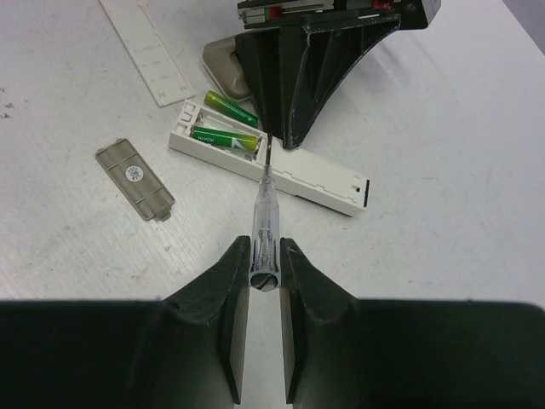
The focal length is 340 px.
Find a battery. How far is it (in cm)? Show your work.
Pixel: (222, 138)
Edge pixels: (191, 133), (256, 144)
Size in the image = sqrt((256 - 191)^2 + (144 - 133)^2) = 66 px
Real size: about 4.4 cm
Distance = focal length * real size / size in the image = 340 * 4.4 / 66 = 22.7 cm
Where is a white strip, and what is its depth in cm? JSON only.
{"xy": [142, 42], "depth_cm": 25.4}
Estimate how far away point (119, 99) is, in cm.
23.4
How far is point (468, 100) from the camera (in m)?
0.368
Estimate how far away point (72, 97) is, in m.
0.224
